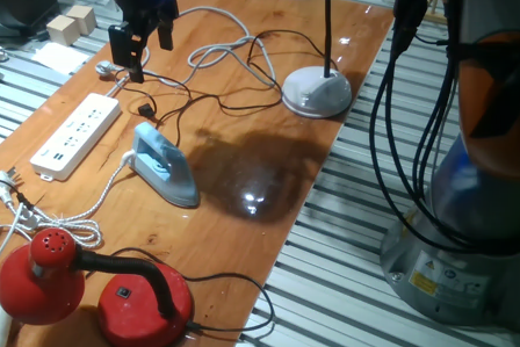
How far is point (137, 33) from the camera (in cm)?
75.9
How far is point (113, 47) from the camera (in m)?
0.75
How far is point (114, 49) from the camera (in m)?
0.75
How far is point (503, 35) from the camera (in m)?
0.47
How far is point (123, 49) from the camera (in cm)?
74.0
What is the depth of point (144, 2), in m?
0.72
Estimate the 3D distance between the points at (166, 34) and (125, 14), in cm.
11.3
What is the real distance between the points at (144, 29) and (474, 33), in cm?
44.1
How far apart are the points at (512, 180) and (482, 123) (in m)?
0.07
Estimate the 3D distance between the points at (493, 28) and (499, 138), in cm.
10.1
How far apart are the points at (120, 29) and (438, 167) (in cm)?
46.3
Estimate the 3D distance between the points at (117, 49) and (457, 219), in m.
0.50
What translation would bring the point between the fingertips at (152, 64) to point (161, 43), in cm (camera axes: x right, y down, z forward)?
1.2, -3.8, 2.0
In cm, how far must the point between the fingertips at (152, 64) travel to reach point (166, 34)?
5.3
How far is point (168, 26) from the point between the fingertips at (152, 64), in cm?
6.4
